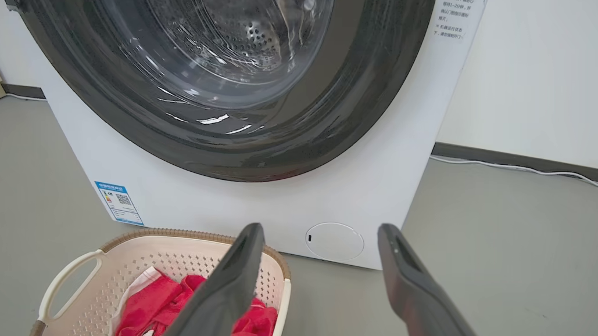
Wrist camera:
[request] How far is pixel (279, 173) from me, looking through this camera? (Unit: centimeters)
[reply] 40.0 cm
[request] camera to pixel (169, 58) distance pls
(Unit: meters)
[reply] 0.381 m
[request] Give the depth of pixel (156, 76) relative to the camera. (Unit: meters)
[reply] 0.384 m
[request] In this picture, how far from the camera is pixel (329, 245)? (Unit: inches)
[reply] 19.4 in
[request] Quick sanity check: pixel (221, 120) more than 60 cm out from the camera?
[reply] No
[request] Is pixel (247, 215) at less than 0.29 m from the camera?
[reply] No
